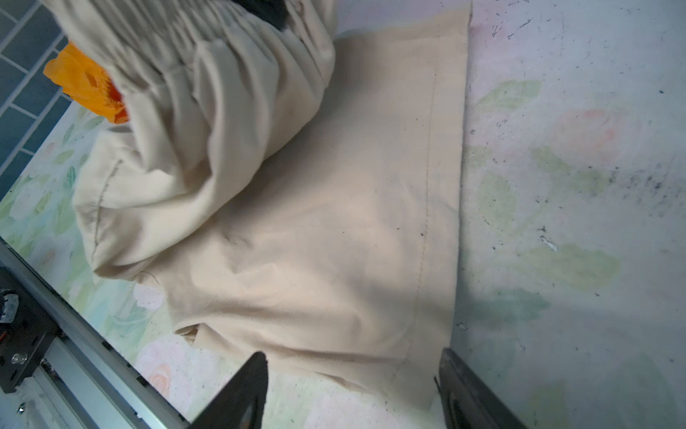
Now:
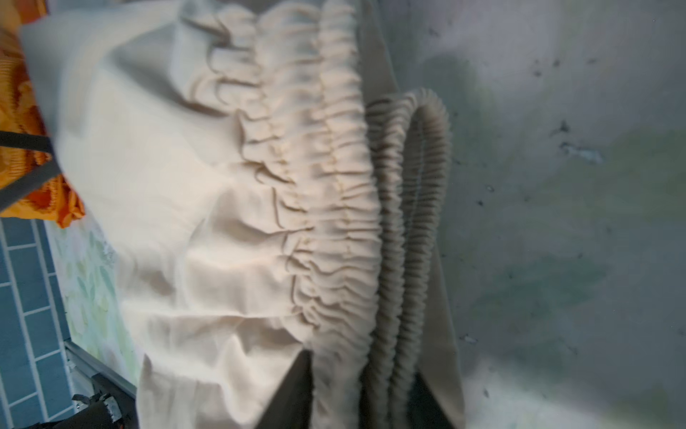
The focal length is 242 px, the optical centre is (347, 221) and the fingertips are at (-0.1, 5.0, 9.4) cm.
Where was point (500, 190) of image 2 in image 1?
[506, 245]
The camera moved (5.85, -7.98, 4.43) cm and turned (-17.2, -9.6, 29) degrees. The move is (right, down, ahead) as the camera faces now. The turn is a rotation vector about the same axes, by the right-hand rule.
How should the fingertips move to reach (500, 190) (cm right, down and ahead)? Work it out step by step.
Same point in image 1: (506, 245)
Lens distortion: small
With the camera's turn undone = (506, 245) rotated by (17.2, 9.6, -29) degrees = (555, 62)
Disparity in y = 62 − 190 = -128 px
Pixels from centre = 62 − 221 = -159 px
Depth = (focal length × move down − pixels from centre × move ahead) / disparity = (242 × (-7.98) − (-159) × 4.43) / (-128) = (-1931.16 − (-704.37)) / (-128) = -1226.79 / (-128) = 9.6 cm
Right of the camera = (x − centre x) × depth / focal length = (500 − 347) × 9.6 / 242 = 6.1 cm
Down from the camera = (y − centre y) × depth / focal length = (190 − 221) × 9.6 / 242 = -1.2 cm
Offset = (right, down, depth) − fingertips = (6.1, -1.2, 9.6) − (-0.1, 5.0, 9.4) = (6.2, -6.2, 0.2) cm
Between the fingers? no
